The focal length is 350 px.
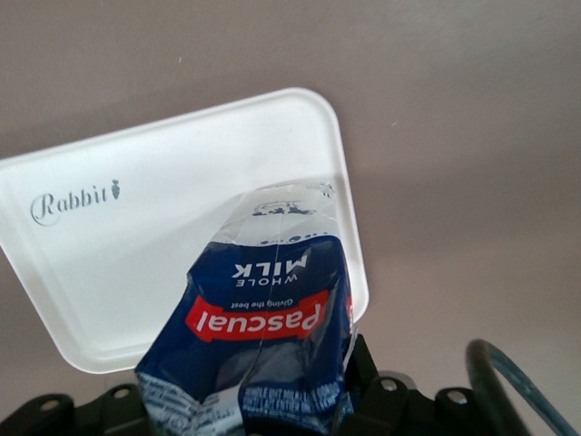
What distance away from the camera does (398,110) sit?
27.9 centimetres

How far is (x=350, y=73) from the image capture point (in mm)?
270

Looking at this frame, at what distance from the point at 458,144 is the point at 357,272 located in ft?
0.453

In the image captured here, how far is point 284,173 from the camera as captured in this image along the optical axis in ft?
0.945

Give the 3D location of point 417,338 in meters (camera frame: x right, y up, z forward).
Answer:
(0.126, -0.120, 0.354)

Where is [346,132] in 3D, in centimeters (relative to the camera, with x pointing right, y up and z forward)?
(4.3, 7.1, 28.5)

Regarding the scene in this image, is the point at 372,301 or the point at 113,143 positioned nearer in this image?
the point at 113,143

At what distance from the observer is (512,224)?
31.2 cm

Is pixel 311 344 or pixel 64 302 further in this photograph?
pixel 64 302

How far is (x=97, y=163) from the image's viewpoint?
286 millimetres

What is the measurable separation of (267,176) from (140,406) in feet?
0.684

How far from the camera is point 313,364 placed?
102 mm

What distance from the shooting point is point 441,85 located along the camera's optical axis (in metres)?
0.273

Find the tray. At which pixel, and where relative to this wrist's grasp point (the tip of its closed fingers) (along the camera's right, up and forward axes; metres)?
(136, 237), offset (-0.126, 0.044, 0.144)

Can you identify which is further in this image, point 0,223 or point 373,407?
point 0,223

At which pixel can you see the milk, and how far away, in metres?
(262,336), 0.116 metres

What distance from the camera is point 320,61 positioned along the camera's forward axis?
267mm

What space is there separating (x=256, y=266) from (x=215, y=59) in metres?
0.187

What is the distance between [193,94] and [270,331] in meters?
0.219
